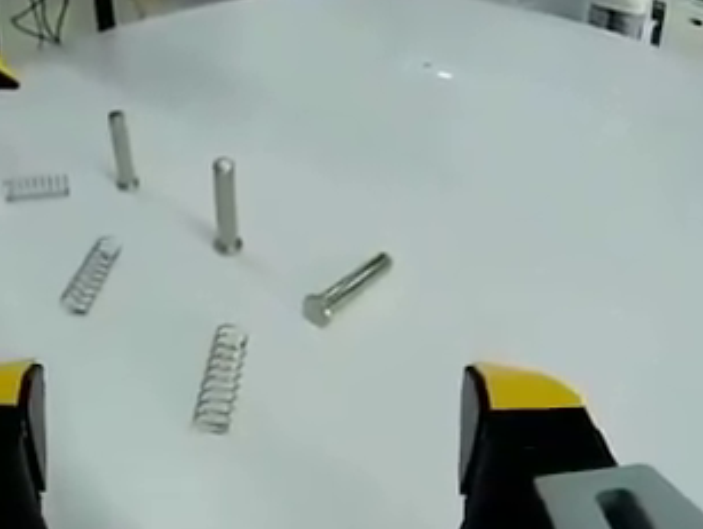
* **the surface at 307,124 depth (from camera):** 41.6 cm
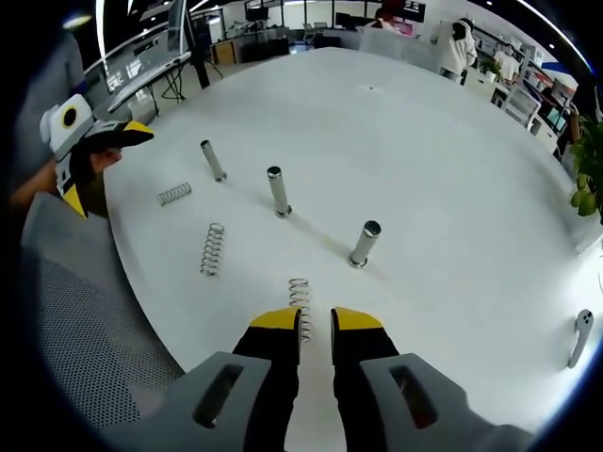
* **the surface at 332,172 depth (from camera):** 22.7 cm
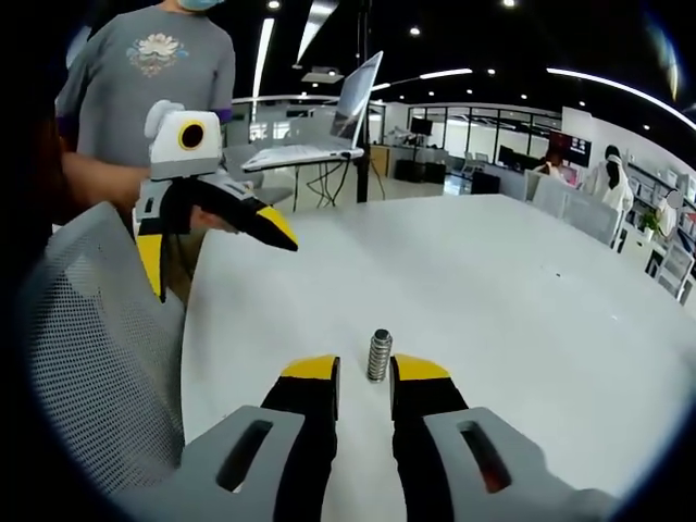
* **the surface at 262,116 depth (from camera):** 442.5 cm
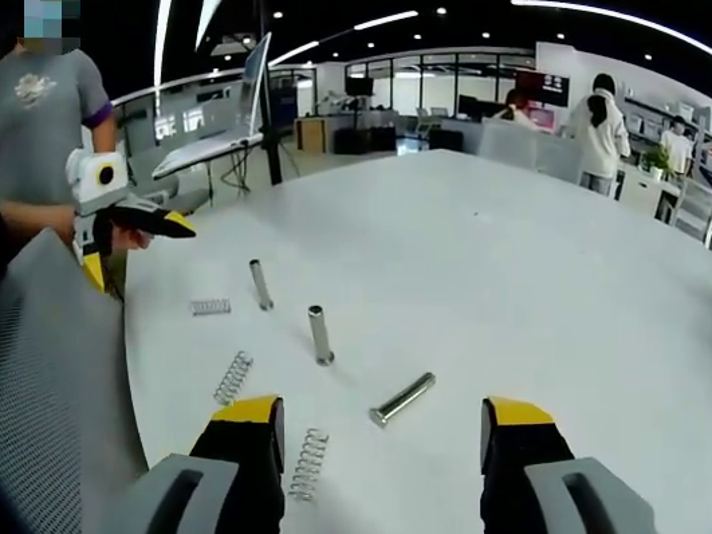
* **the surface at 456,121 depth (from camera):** 407.5 cm
